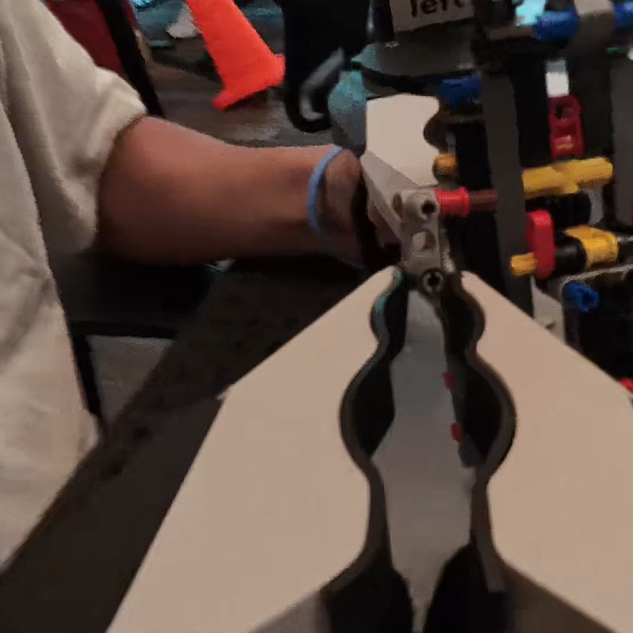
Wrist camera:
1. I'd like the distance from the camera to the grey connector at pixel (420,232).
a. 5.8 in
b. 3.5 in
a
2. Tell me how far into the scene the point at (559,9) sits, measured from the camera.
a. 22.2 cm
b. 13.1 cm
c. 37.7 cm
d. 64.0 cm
b
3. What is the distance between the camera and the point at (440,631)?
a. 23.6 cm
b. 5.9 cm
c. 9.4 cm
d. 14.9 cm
a
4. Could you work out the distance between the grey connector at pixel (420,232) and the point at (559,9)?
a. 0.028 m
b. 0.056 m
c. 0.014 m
b
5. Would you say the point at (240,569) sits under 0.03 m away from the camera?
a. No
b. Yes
a
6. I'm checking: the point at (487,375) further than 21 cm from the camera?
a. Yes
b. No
b
